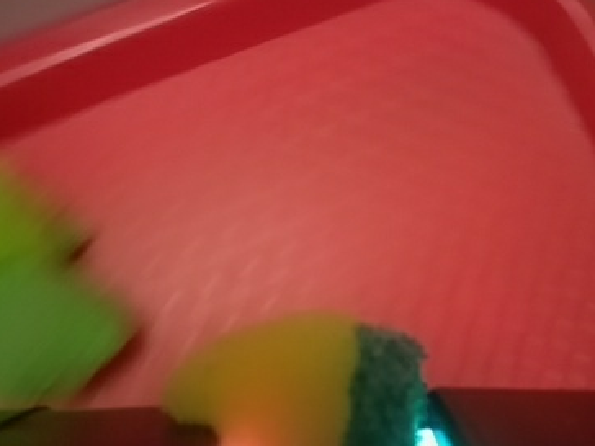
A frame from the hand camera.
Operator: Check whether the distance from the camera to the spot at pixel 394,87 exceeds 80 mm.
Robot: yes
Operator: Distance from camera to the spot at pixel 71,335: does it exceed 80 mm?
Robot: yes
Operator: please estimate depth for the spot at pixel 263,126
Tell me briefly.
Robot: Roughly 151 mm.
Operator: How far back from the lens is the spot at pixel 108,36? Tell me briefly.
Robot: Roughly 139 mm.
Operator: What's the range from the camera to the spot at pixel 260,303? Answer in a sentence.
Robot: The spot at pixel 260,303 sits about 139 mm away.
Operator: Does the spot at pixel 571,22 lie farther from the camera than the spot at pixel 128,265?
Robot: yes
